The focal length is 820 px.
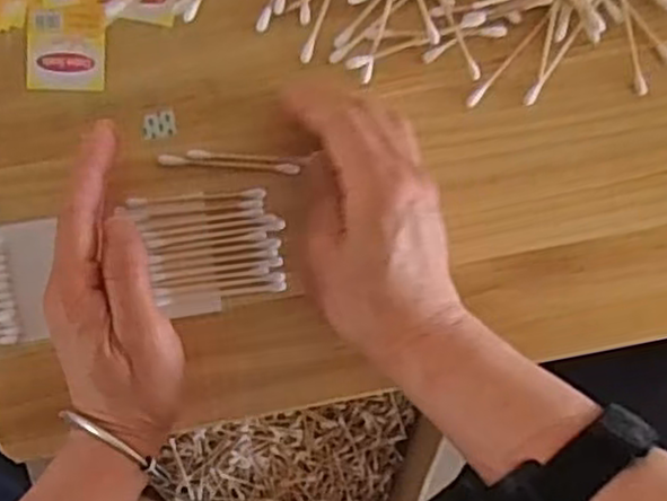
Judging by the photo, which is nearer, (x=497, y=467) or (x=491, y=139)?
(x=497, y=467)

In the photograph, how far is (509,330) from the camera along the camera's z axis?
1.489ft

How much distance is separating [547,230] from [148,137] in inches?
8.52

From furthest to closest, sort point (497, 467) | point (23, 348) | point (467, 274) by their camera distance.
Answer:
point (467, 274)
point (23, 348)
point (497, 467)

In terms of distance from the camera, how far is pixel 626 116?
1.578 ft

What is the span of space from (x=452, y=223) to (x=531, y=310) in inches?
2.43

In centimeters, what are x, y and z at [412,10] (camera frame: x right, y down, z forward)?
(3.6, -11.9, 45.7)

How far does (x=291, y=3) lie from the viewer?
0.45m

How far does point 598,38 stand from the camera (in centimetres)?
47.3

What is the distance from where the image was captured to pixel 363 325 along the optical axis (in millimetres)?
373

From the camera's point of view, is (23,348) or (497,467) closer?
(497,467)

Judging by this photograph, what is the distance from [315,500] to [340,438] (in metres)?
0.08

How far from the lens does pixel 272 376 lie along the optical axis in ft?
1.43

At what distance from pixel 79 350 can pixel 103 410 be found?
2.9cm

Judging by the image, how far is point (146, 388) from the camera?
0.35 meters

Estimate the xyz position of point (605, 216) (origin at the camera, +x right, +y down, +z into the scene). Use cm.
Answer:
(13.9, -1.4, 47.4)

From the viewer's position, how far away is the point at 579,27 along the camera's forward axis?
0.47 metres

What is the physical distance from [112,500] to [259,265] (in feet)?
0.49

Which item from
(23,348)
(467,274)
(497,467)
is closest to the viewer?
(497,467)

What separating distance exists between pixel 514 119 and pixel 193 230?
6.97 inches

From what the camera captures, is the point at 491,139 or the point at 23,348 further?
the point at 491,139

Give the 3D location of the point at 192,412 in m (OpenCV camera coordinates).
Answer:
(-0.075, 0.086, 0.423)

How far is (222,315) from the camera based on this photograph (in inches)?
16.93
